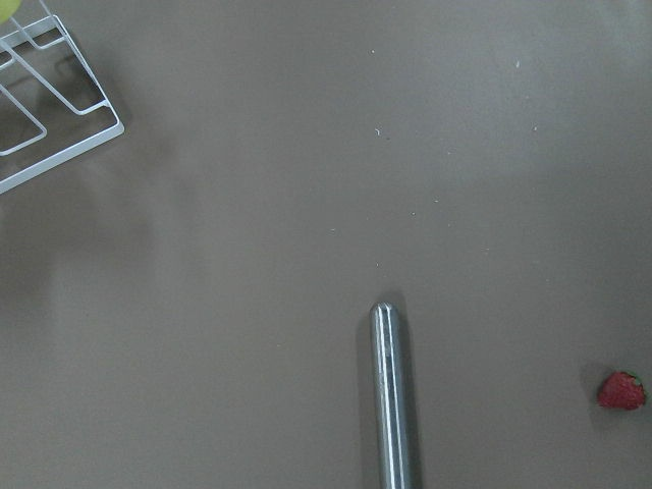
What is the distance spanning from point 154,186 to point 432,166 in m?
0.248

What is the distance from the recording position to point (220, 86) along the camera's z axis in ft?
1.432

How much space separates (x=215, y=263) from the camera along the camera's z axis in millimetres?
397

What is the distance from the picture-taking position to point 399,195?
42.6 cm

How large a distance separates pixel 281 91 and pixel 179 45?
4.14 inches

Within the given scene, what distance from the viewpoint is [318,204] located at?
41.7 cm

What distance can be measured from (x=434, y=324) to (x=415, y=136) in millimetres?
174

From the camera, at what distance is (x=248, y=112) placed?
17.03 inches

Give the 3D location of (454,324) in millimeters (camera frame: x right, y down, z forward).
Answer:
(109, 66, 402)

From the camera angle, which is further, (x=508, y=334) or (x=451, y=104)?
(x=451, y=104)

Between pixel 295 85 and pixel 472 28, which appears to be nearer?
pixel 295 85

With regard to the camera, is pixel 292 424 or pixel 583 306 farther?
pixel 583 306

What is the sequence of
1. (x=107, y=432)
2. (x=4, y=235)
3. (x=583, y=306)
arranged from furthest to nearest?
(x=583, y=306) → (x=4, y=235) → (x=107, y=432)

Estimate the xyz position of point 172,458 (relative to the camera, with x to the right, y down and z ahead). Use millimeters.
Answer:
(-116, 160, 358)

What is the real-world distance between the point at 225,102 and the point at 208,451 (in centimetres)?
29.7

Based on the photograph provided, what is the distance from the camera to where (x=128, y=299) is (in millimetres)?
383

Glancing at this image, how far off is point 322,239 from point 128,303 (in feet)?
0.546

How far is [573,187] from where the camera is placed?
1.454ft

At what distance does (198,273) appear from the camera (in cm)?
39.3

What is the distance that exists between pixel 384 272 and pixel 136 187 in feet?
0.739

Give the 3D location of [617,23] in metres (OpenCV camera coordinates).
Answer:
(0.306, -0.235, 0.494)

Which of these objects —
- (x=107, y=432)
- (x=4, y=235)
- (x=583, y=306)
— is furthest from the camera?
(x=583, y=306)

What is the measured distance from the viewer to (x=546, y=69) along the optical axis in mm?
472
